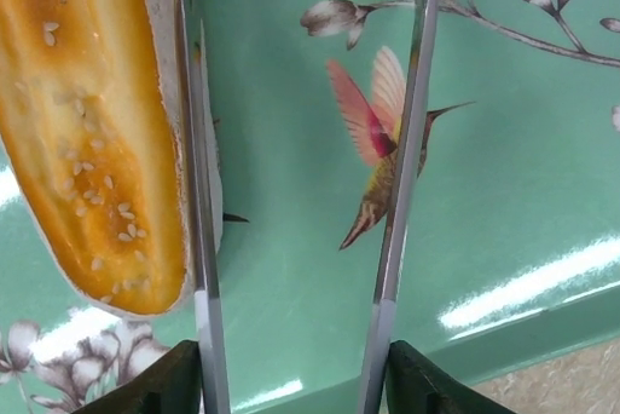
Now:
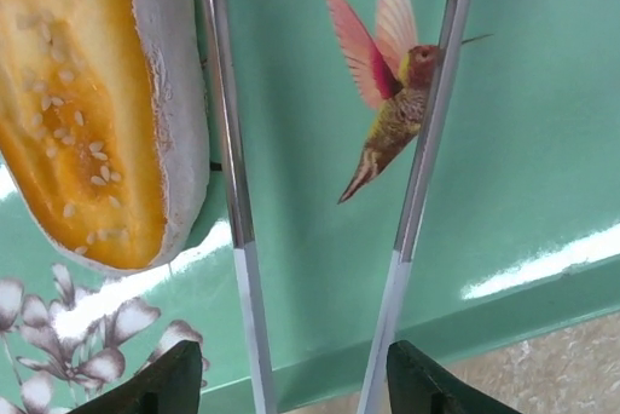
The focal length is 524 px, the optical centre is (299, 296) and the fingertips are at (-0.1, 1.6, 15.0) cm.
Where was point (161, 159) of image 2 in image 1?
[183, 216]
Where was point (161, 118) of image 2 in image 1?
[183, 180]
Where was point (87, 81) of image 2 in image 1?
[116, 148]
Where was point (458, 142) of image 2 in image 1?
[447, 195]
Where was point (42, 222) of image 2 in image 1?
[70, 274]
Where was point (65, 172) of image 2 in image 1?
[94, 229]
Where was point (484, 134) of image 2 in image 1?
[469, 188]
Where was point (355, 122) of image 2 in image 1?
[354, 178]
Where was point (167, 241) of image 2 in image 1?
[185, 288]
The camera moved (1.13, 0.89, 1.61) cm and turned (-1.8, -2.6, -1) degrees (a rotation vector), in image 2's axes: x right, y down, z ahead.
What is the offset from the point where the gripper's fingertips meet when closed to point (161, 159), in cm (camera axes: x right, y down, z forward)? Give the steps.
Match in image 1: (183, 216)
Lens distortion: small
With the camera's turn undone = (183, 216) rotated by (1.8, 2.6, 1) degrees = (209, 198)
Shift in x = 209 - 161 = 48 px
Pixels from centre = 209 - 299 = -90 px
Depth = (focal length · move right - pixels from centre · move ahead) / shift = (524 · 1.13 - (-90) · 1.61) / 48 = (592.12 - (-144.9)) / 48 = 737.02 / 48 = 15.4 cm
Right of the camera = (x - centre x) · depth / focal length = (161 - 299) · 15.4 / 524 = -4.1 cm
Down from the camera = (y - centre y) · depth / focal length = (159 - 296) · 15.4 / 524 = -4.0 cm
Offset = (right, down, depth) - fingertips = (-4.1, -4.0, 15.4) - (-0.1, 1.6, 15.0) = (-4.0, -5.6, 0.4) cm
Between the fingers? no
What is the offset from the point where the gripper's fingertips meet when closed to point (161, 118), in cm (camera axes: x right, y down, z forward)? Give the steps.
Match in image 1: (183, 180)
Lens distortion: small
With the camera's turn undone = (183, 180) rotated by (1.8, 2.6, 1) degrees = (209, 162)
Shift in x = 209 - 161 = 48 px
Pixels from centre = 209 - 299 = -90 px
Depth = (focal length · move right - pixels from centre · move ahead) / shift = (524 · 1.13 - (-90) · 1.61) / 48 = (592.12 - (-144.9)) / 48 = 737.02 / 48 = 15.4 cm
Right of the camera = (x - centre x) · depth / focal length = (161 - 299) · 15.4 / 524 = -4.1 cm
Down from the camera = (y - centre y) · depth / focal length = (118 - 296) · 15.4 / 524 = -5.2 cm
Offset = (right, down, depth) - fingertips = (-4.1, -5.2, 15.4) - (-0.1, 1.6, 15.0) = (-4.0, -6.8, 0.4) cm
Between the fingers? no
